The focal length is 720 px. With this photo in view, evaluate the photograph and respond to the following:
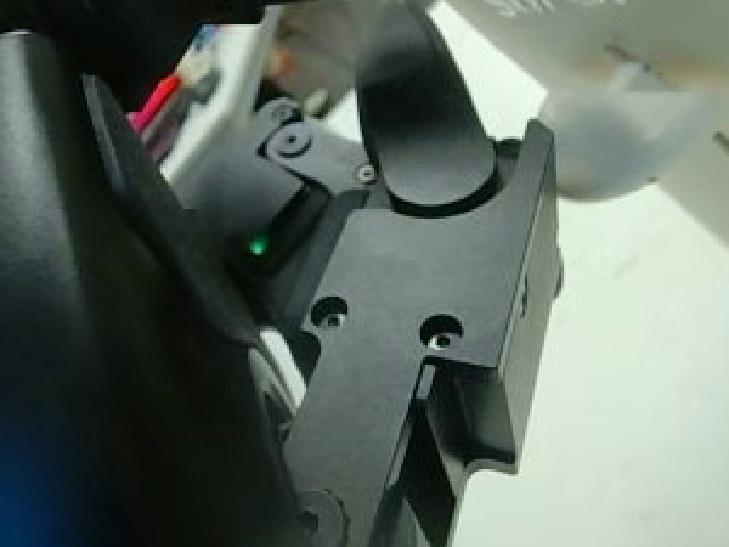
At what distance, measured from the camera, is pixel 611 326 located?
0.958 ft

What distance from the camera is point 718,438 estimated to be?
235 mm

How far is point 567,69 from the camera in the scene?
13.7cm

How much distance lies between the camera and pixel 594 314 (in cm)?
30.2
